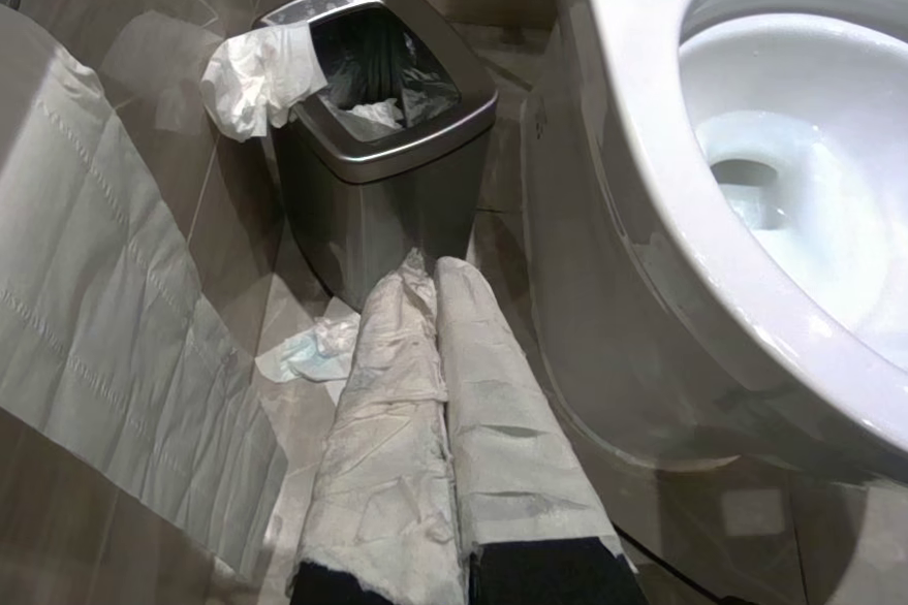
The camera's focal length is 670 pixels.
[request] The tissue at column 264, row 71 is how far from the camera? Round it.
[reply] 62 cm.
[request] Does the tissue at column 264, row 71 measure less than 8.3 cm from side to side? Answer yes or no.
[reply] No.
